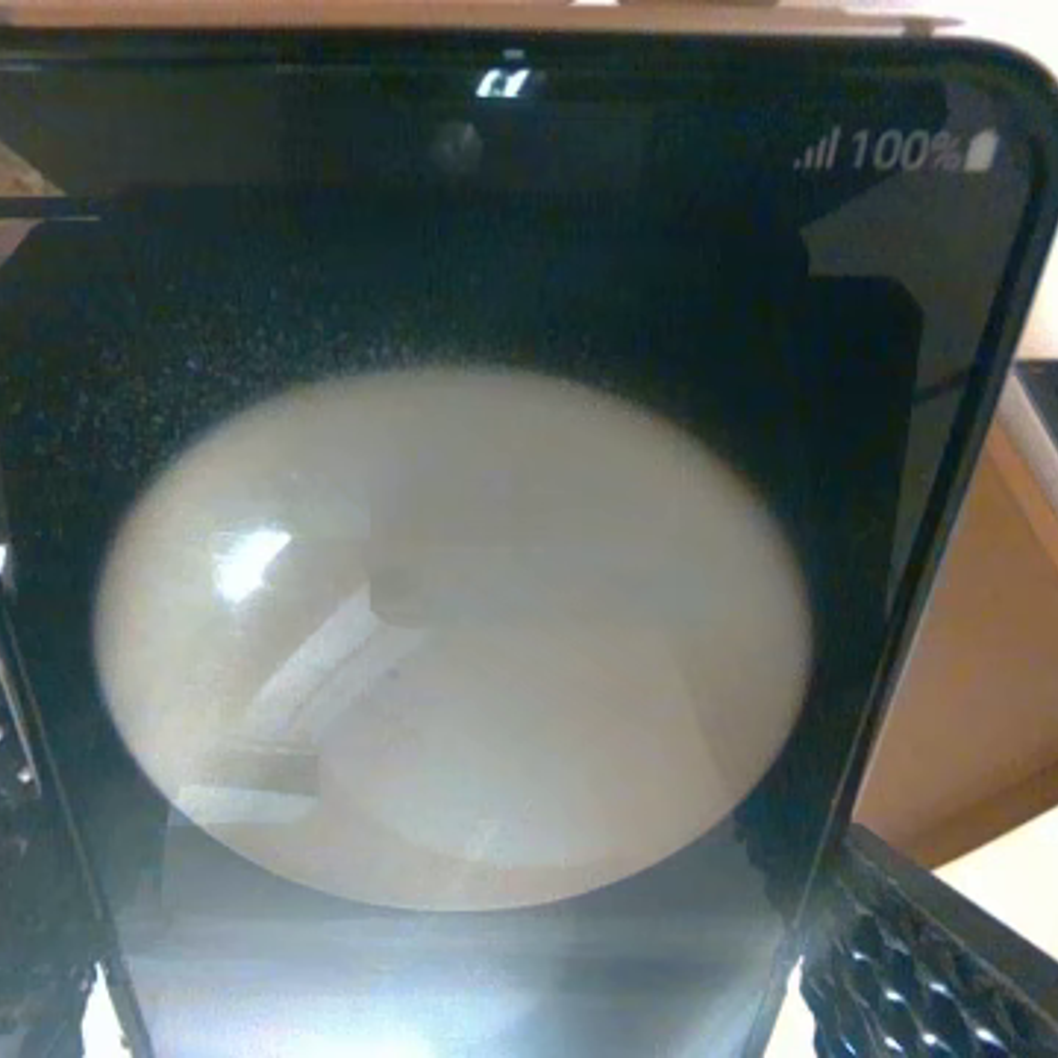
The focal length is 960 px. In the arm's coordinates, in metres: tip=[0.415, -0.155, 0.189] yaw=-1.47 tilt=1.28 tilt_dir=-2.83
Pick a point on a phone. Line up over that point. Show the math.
Phone: pixel (465, 589)
Spot straight below the gripper: (455, 868)
Error right in the picture ≈ 0.019 m
Error up in the picture ≈ 0.021 m
Picture right, in the arm's axes = (cos(yaw), sin(yaw)) = (cos(-1.47), sin(-1.47)) = (0.101, -0.995)
Picture up, in the arm's axes = (-sin(yaw), cos(yaw)) = (0.995, 0.101)
Move = error right × picture right + error up × picture up = 0.019 × (0.101, -0.995) + 0.021 × (0.995, 0.101) = (0.023, -0.017) m
Target = tip + move = (0.415, -0.155) + (0.023, -0.017) = (0.438, -0.172) m
Length of the move = √(0.023² + (-0.017)²) = 0.029 m
Already lined up (within 0.02 m)? 0.029 ≥ 0.02, so no
